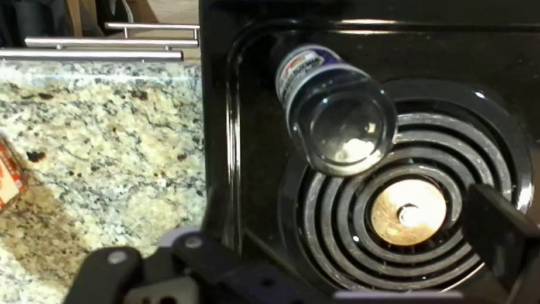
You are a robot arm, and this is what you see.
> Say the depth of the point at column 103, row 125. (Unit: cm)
33.8 cm
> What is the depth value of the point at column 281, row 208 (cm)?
30.7 cm
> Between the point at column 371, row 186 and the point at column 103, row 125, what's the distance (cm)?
21.0 cm
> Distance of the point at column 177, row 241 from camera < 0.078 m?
no
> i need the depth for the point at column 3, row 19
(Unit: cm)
63.3 cm
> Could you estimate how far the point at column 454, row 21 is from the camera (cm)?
26.9 cm
